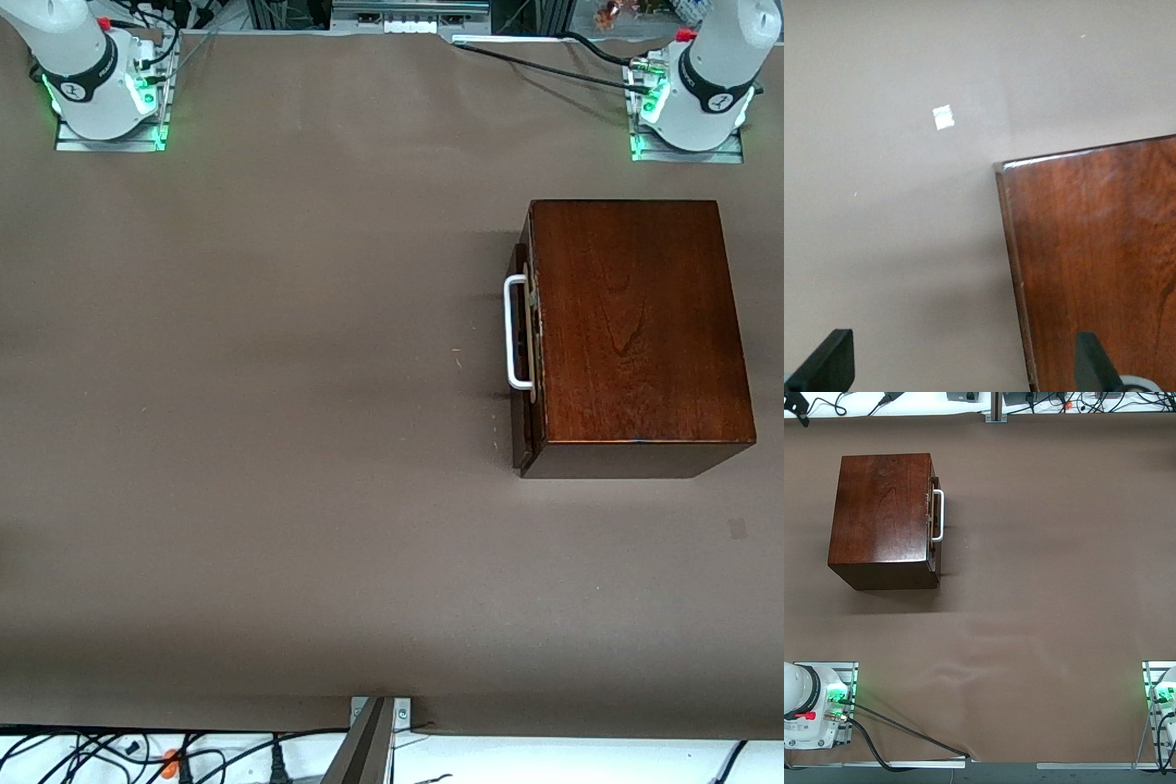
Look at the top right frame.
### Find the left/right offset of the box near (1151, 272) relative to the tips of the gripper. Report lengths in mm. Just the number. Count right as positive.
160

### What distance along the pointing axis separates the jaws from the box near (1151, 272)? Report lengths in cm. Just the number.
18.1

